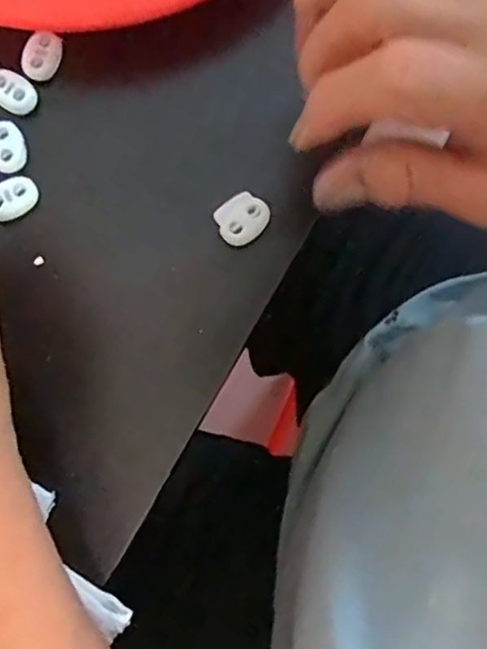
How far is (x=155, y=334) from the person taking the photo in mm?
301

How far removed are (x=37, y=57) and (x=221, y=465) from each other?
0.327 metres

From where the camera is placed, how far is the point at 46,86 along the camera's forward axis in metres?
0.279

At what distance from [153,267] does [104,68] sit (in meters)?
0.093

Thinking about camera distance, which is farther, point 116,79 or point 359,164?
point 116,79

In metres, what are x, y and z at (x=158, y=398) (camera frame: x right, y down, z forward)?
(-0.040, 0.035, 0.296)

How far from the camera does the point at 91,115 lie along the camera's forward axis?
291mm

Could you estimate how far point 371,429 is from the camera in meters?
0.304

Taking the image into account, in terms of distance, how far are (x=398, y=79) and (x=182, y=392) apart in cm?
17.2

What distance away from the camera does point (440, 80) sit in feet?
0.606

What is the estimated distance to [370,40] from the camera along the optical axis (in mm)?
195

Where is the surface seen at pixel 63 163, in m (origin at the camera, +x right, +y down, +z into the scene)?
(-0.082, -0.073, 0.287)

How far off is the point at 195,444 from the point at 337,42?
1.180ft

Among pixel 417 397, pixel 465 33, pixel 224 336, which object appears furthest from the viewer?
pixel 224 336

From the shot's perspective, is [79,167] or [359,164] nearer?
[359,164]

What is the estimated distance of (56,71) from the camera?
278 millimetres

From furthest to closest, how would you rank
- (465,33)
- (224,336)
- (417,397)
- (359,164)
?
(224,336) > (417,397) > (359,164) > (465,33)

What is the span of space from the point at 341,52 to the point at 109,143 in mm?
134

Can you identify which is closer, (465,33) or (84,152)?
(465,33)

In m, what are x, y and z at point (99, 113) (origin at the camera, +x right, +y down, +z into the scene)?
(-0.066, -0.098, 0.292)

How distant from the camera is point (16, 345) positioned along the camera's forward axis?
0.276 m

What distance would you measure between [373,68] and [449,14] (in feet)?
0.099

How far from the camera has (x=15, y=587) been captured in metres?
0.186
